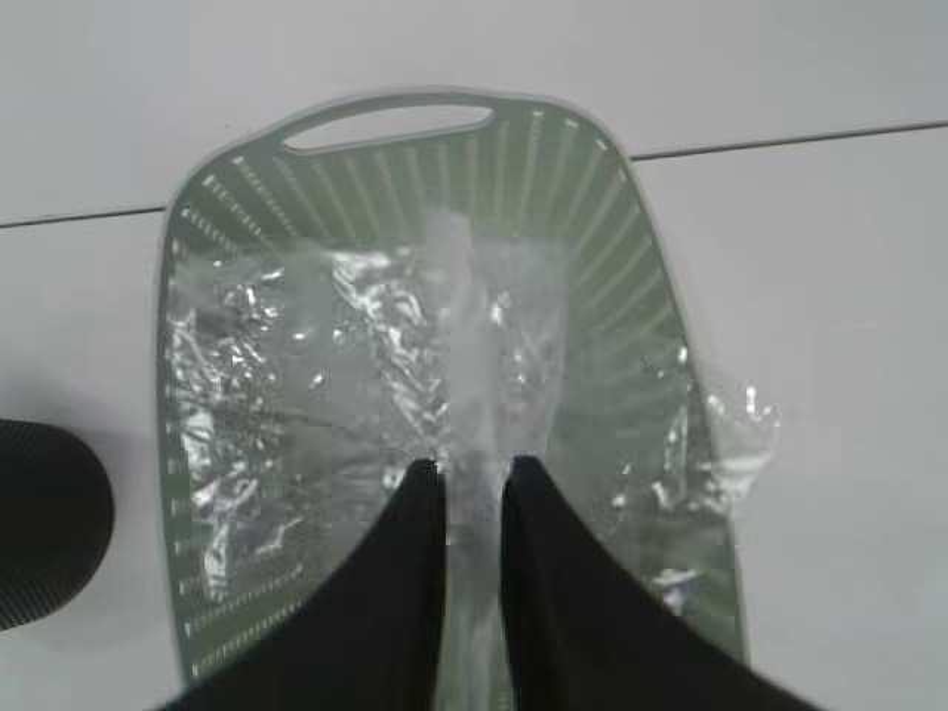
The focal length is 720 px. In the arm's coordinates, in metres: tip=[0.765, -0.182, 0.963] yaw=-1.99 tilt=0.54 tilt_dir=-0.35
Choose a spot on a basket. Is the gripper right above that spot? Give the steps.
Basket: pixel (222, 208)
Spot straight below the gripper: (480, 440)
Error right in the picture ≈ -0.084 m
Error up in the picture ≈ 0.080 m
Picture right, in the arm's axes = (cos(yaw), sin(yaw)) = (cos(-1.99), sin(-1.99)) = (-0.407, -0.913)
Picture up, in the arm's axes = (-sin(yaw), cos(yaw)) = (0.913, -0.407)
Move = error right × picture right + error up × picture up = -0.084 × (-0.407, -0.913) + 0.080 × (0.913, -0.407) = (0.107, 0.044) m
New position = tip + move = (0.765, -0.182) + (0.107, 0.044) = (0.872, -0.138) m
Distance to move = √(0.107² + 0.044²) = 0.116 m
Lined up (within 0.02 m)? 0.116 ≥ 0.02, so no
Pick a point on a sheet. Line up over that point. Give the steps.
Sheet: pixel (341, 371)
Spot straight below the gripper: (480, 440)
Error right in the picture ≈ -0.052 m
Error up in the picture ≈ 0.027 m
Picture right, in the arm's axes = (cos(yaw), sin(yaw)) = (cos(-1.99), sin(-1.99)) = (-0.407, -0.913)
Picture up, in the arm's axes = (-sin(yaw), cos(yaw)) = (0.913, -0.407)
Move = error right × picture right + error up × picture up = -0.052 × (-0.407, -0.913) + 0.027 × (0.913, -0.407) = (0.046, 0.036) m
New position = tip + move = (0.765, -0.182) + (0.046, 0.036) = (0.811, -0.146) m
Distance to move = √(0.046² + 0.036²) = 0.058 m
Lined up before the move (within 0.02 m)? 0.058 ≥ 0.02, so no
